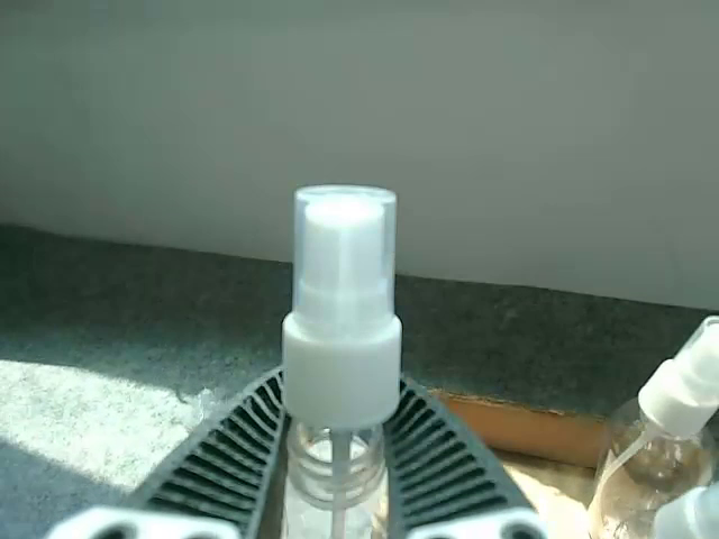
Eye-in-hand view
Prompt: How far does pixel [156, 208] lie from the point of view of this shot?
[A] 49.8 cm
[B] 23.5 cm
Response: A

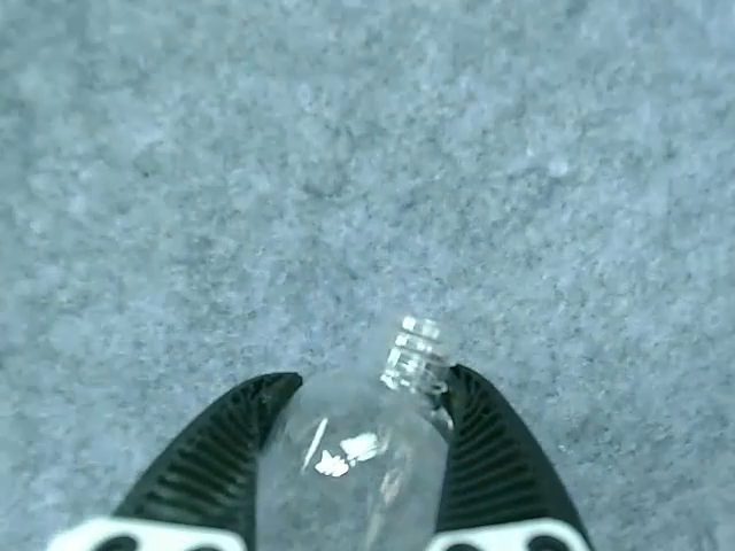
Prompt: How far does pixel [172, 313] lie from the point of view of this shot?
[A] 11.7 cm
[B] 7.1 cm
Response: A

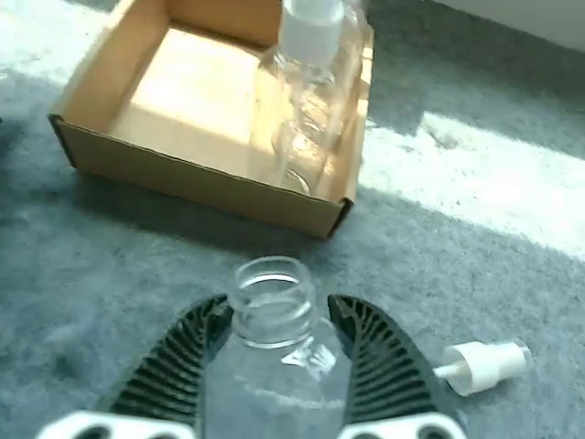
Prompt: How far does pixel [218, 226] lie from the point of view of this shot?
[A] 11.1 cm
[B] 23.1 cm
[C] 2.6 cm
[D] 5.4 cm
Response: B

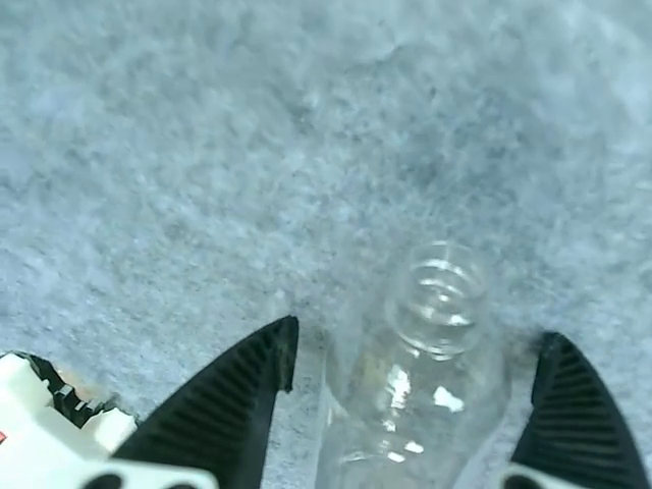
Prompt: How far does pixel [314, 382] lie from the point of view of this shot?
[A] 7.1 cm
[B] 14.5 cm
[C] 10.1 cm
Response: B

